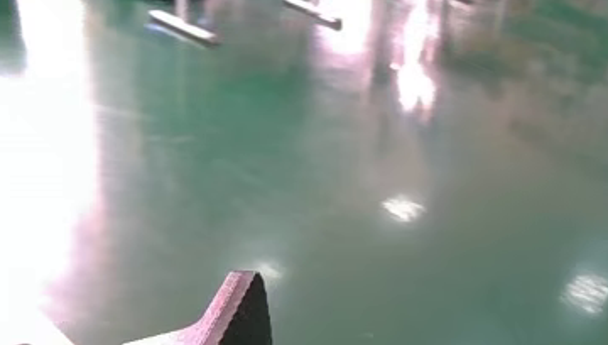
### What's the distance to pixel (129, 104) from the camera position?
3.11 meters

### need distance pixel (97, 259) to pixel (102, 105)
1.05 meters

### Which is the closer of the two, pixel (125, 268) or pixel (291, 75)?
Pixel (125, 268)

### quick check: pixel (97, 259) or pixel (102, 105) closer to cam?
Pixel (97, 259)

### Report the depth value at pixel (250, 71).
3.48 meters

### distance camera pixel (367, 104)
3.21 meters

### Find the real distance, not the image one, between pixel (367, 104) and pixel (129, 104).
0.94 meters

